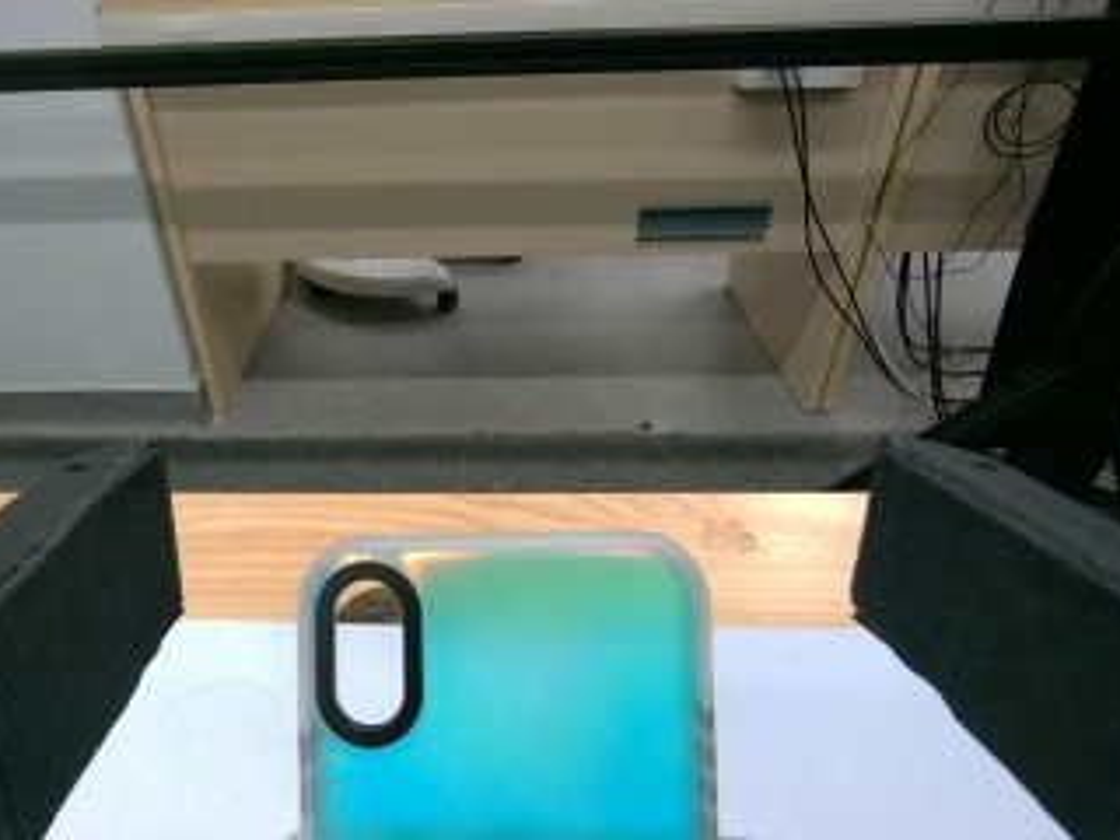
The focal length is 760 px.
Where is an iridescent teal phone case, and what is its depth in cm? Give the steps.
Position in the image: (540, 743)
Endpoints: (302, 685), (708, 685)
Size in the image = 708 − 302 = 406 px
Actual size ≈ 7.3 cm
Depth = focal length × actual size ÷ size in the image = 760 × 7.3 ÷ 406 = 13.7 cm
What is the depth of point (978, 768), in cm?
22.6
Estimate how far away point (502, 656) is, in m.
0.136
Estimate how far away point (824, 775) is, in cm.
22.6
